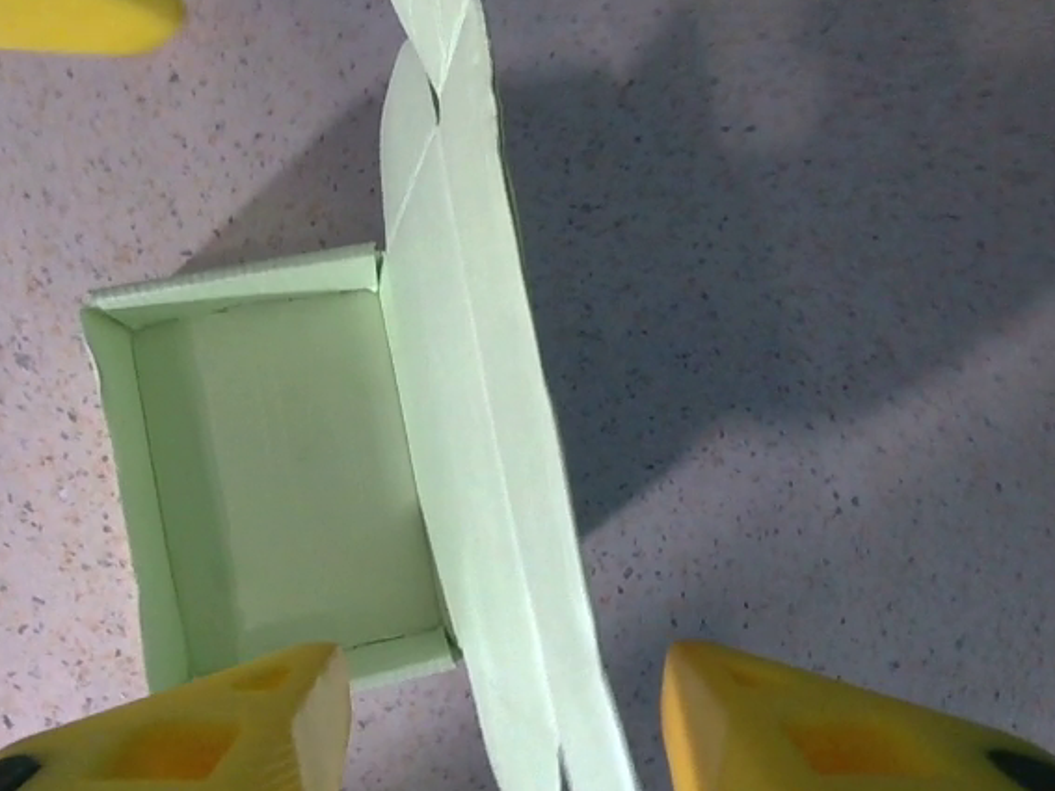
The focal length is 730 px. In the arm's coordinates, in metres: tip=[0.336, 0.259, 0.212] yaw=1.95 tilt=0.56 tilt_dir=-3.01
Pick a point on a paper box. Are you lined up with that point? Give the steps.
Paper box: at (332, 417)
Where the gripper would land: (434, 543)
Error right in the image ≈ -0.039 m
Error up in the image ≈ 0.048 m
Image right, in the arm's axes = (cos(yaw), sin(yaw)) = (cos(1.95), sin(1.95)) = (-0.370, 0.929)
Image up, in the arm's axes = (-sin(yaw), cos(yaw)) = (-0.929, -0.370)
Move = error right * image right + error up * image up = -0.039 * (-0.370, 0.929) + 0.048 * (-0.929, -0.370) = (-0.030, -0.054) m
Target = tip + move = (0.336, 0.259) + (-0.030, -0.054) = (0.306, 0.205) m
Length of the move = sqrt((-0.030)^2 + (-0.054)^2) = 0.062 m
Lined up (within 0.02 m)? 0.062 >= 0.02, so no
